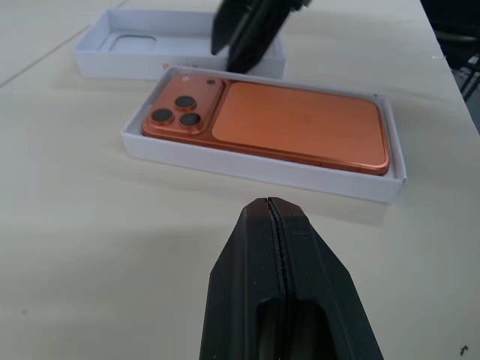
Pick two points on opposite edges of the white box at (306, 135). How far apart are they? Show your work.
Real size: about 17.9 cm
Edge pixels: (139, 107), (401, 152)
Apparent size = sqrt((401 - 139)^2 + (152 - 107)^2) = 266 px
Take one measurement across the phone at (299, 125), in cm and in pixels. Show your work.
Real size: about 15.8 cm
Edge pixels: (155, 101), (387, 140)
Apparent size = sqrt((387 - 155)^2 + (140 - 101)^2) = 235 px
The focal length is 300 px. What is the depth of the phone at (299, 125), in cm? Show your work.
Distance = focal length * real size / apparent size = 300 * 15.8 / 235 = 20.2 cm
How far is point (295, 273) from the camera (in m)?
0.062
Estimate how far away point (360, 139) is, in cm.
19.1
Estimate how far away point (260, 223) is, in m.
0.075
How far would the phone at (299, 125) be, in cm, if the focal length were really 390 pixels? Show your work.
Distance = focal length * real size / apparent size = 390 * 15.8 / 235 = 26.2 cm
